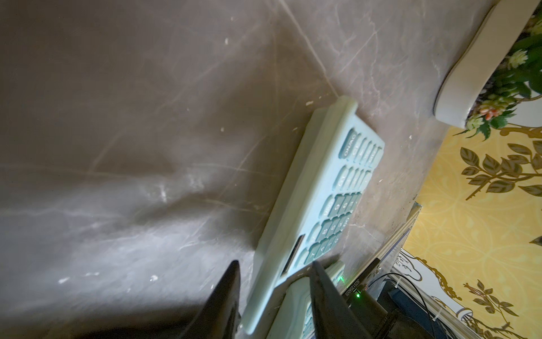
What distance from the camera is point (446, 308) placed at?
0.58 meters

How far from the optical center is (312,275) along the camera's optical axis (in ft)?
0.30

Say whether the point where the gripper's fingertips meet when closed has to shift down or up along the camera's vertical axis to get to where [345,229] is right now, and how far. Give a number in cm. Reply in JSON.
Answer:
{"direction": "down", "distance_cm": 2.9}

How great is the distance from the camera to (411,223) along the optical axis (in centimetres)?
53.8

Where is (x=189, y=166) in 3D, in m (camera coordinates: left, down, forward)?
(0.039, 0.001, 0.090)

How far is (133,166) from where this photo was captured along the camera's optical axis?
0.08 metres

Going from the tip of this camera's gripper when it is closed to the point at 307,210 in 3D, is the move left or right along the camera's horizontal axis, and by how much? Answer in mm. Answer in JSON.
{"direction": "right", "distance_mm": 21}

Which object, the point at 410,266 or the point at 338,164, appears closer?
the point at 338,164

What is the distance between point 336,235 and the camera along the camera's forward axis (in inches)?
7.27

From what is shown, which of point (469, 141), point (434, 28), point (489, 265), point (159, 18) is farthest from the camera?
point (489, 265)

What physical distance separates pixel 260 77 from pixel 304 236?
9.8cm

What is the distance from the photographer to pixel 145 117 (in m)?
0.07

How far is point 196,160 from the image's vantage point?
0.09 meters

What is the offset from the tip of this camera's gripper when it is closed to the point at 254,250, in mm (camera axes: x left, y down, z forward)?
(14, 12, 53)

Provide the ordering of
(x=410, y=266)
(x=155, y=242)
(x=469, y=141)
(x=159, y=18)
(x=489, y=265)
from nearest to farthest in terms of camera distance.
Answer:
(x=159, y=18)
(x=155, y=242)
(x=469, y=141)
(x=489, y=265)
(x=410, y=266)

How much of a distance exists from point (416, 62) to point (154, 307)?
0.28 m

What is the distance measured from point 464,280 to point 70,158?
2.604ft

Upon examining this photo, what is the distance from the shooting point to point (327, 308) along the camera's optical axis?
6.6 cm

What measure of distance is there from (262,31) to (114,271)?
125 mm

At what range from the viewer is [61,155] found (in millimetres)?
63

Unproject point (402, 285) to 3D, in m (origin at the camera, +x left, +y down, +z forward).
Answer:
(-0.449, 0.389, 0.650)

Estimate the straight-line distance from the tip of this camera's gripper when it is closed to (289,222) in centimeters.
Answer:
2.8

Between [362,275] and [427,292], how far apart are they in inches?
16.05

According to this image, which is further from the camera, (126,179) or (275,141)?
(275,141)

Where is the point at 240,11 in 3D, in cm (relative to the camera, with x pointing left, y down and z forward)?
(1.3, -5.8, 7.7)

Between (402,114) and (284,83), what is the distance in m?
0.17

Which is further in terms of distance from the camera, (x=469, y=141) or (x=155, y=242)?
(x=469, y=141)
